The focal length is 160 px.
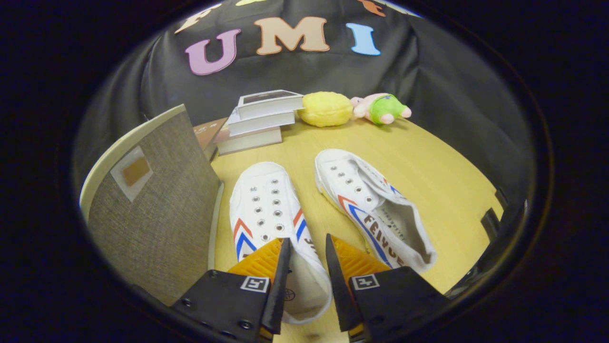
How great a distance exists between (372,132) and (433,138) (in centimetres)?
23.5

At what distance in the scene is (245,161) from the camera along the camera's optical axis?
31.1cm

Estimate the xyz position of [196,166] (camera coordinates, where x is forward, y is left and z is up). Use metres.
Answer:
(0.164, 0.141, 0.017)

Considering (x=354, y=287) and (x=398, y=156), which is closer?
(x=354, y=287)

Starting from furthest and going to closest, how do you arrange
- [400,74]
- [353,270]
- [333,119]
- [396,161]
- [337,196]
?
[400,74], [333,119], [396,161], [337,196], [353,270]

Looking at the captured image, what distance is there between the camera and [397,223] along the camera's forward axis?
0.471 ft

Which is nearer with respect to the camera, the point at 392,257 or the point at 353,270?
the point at 353,270

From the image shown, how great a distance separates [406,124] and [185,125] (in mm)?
600

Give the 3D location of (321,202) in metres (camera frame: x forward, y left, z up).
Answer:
(0.223, -0.022, -0.041)

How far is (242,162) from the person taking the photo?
31.1 cm

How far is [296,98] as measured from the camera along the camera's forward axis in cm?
33.0

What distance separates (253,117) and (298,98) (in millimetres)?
121

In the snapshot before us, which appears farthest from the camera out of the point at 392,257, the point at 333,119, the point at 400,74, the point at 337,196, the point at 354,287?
the point at 400,74

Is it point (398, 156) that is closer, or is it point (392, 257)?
point (392, 257)

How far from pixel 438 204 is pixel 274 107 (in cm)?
40.6

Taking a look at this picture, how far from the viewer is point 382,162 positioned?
287 mm

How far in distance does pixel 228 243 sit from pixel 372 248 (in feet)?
0.58

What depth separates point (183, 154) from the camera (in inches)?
5.28

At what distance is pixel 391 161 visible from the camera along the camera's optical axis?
0.942ft

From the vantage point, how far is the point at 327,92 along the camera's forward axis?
0.40m

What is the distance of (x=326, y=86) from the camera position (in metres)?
0.63

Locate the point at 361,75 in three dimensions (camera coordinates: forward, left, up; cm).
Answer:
(58.4, -27.4, 58.6)

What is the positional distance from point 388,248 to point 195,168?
0.24 metres
